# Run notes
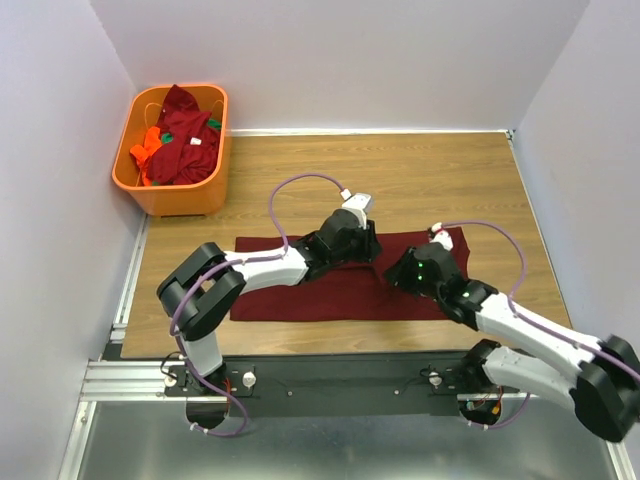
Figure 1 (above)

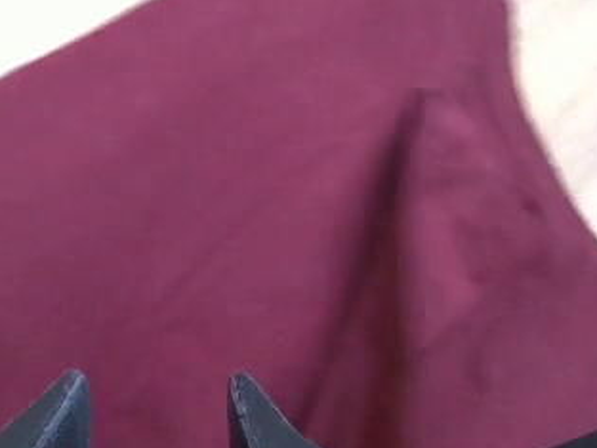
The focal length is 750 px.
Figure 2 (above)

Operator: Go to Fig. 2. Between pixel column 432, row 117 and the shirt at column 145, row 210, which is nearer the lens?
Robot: the shirt at column 145, row 210
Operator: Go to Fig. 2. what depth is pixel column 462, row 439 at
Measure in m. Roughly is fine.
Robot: 0.29 metres
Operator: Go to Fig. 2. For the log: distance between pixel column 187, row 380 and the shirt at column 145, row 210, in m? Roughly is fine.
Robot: 0.05 metres
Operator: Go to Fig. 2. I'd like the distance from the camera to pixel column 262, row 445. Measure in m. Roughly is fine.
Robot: 0.10 metres
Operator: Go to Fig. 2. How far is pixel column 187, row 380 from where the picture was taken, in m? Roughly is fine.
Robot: 0.23 metres
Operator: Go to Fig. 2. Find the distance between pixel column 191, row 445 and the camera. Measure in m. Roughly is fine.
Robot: 0.22 metres
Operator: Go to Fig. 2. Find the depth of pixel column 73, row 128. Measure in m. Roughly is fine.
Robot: 0.23 metres
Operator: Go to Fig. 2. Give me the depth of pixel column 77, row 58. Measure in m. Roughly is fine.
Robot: 0.23 metres
